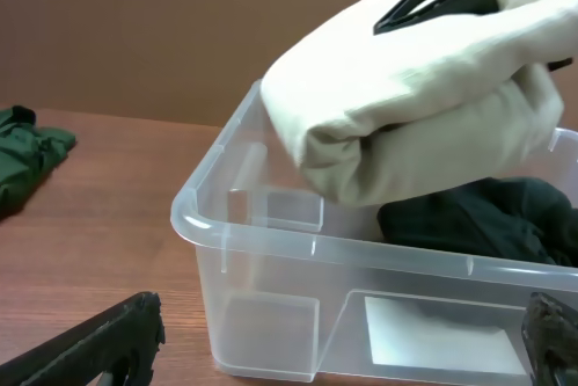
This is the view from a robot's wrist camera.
Between the green cloth at (21, 150) and the white cloth at (463, 50), the object the gripper's fingertips would have to travel farther to reach is the green cloth.
The white cloth at (463, 50), as compared with the container at (333, 303), is found further to the right in the image.
Relative to the container at (333, 303), the green cloth at (21, 150) in camera depth is farther.
Vertical direction in the photo, the container at (333, 303) to the green cloth at (21, 150): up.
